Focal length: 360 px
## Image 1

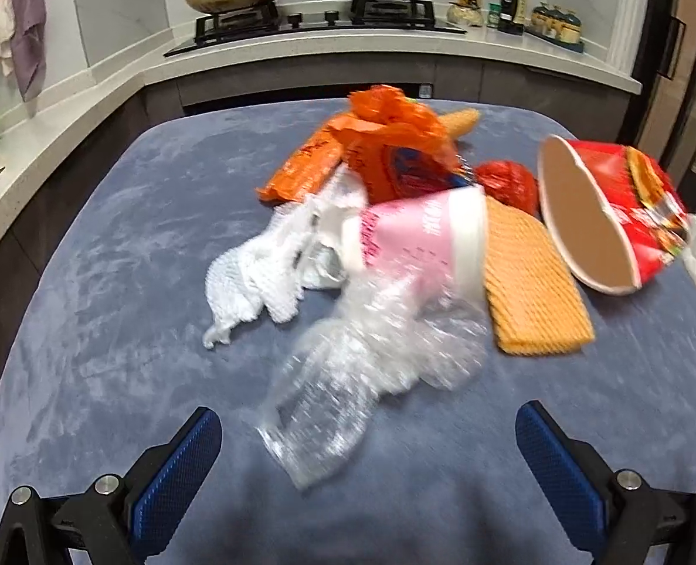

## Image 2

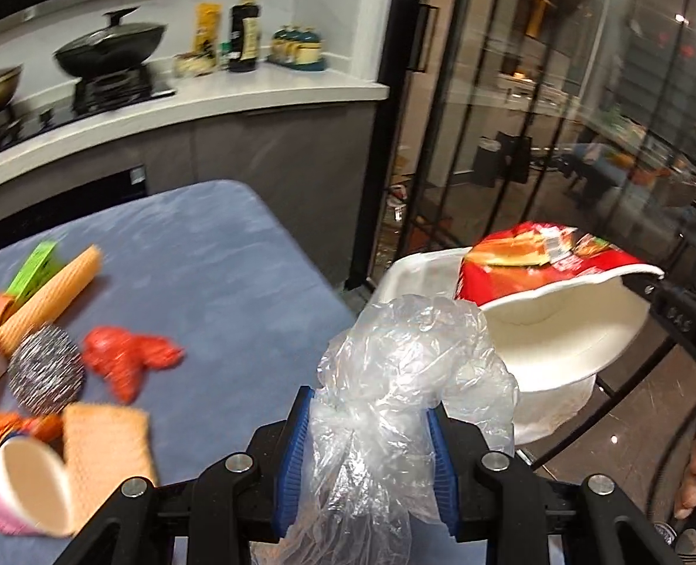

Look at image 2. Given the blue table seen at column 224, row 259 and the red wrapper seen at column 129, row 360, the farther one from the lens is the blue table.
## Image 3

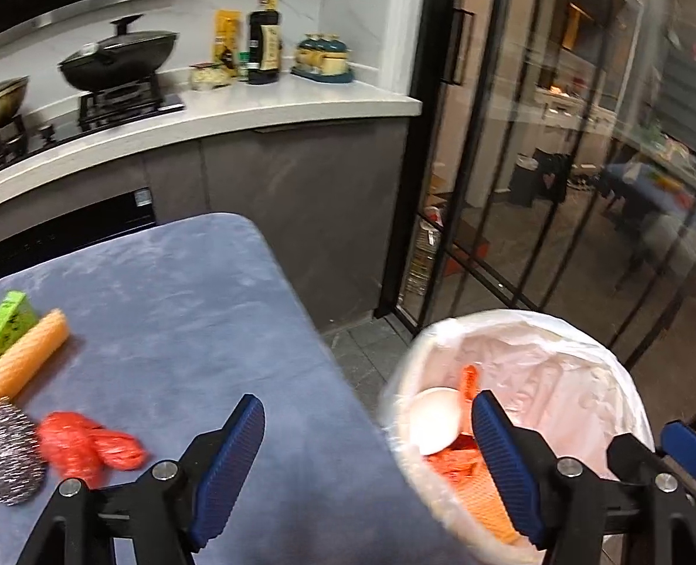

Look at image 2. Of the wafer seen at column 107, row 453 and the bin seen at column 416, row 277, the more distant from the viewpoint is the bin.
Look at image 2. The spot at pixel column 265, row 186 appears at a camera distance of 35.5 in.
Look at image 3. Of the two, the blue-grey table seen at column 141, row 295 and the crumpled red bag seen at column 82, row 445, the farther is the blue-grey table.
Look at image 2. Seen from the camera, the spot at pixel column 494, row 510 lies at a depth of 2.3 in.
